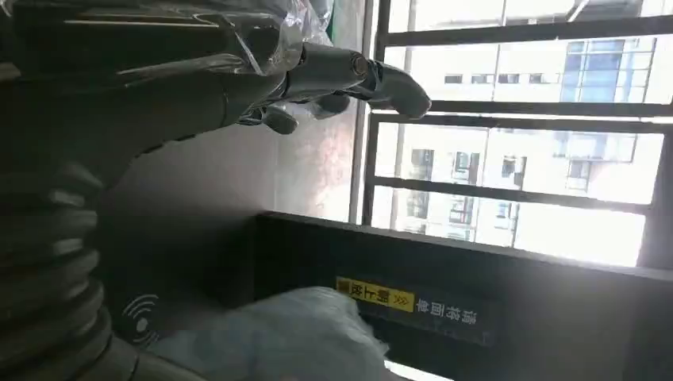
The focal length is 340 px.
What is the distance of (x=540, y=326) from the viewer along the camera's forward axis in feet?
0.927

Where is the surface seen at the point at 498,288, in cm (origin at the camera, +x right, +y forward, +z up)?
(13.6, 29.6, -8.4)

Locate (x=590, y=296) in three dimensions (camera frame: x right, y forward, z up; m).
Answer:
(0.198, 0.269, -0.083)

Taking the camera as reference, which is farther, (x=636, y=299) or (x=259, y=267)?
(x=259, y=267)

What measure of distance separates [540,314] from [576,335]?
3.0 cm

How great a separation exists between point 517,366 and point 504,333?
0.095 feet

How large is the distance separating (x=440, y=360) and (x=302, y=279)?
0.161m

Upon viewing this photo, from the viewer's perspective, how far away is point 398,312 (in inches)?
13.39

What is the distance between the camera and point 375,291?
0.351m

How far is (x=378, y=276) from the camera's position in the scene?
350 mm

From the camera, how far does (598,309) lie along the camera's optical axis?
26.7cm

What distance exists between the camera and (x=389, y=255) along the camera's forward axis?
344 mm

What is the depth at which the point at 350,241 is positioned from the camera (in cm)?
35.9

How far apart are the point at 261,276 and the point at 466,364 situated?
0.232 metres

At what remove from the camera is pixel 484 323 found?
301 mm

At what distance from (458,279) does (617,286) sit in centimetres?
11.9

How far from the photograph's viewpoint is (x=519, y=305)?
289 millimetres

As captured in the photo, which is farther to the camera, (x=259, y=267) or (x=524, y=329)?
(x=259, y=267)

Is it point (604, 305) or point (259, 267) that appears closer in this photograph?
point (604, 305)

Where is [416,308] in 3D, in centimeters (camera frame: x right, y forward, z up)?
(7.2, 33.2, -11.4)

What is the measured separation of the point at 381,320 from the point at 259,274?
149 millimetres
